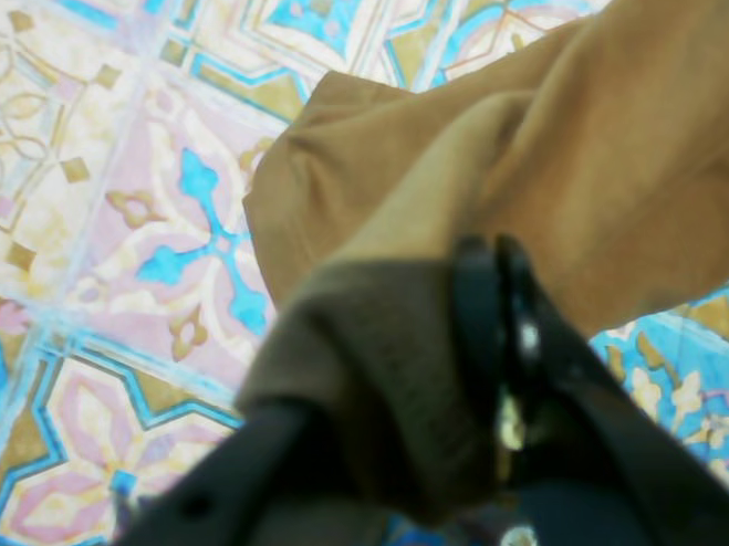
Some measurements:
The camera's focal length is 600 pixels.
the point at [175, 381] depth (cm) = 22.7
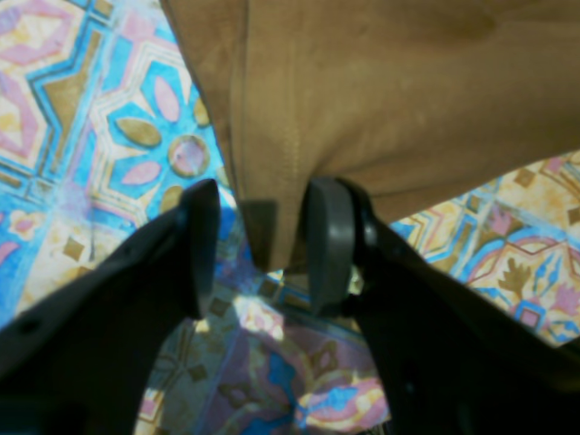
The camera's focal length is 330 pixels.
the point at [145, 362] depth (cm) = 8.0
